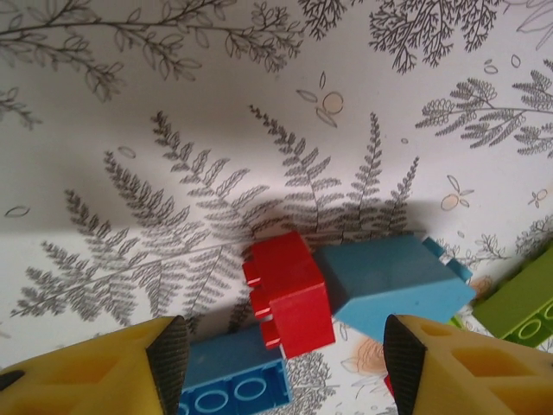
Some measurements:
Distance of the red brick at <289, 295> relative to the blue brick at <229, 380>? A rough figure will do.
~0.06 metres.
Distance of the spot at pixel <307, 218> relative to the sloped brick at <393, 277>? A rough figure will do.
~0.04 metres.
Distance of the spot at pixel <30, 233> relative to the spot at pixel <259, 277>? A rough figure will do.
~0.08 metres.
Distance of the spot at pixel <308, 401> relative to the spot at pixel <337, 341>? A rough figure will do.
~0.05 metres.
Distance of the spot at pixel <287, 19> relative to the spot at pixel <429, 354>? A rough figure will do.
~0.09 metres.
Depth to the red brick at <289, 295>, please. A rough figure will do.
~0.11 metres.
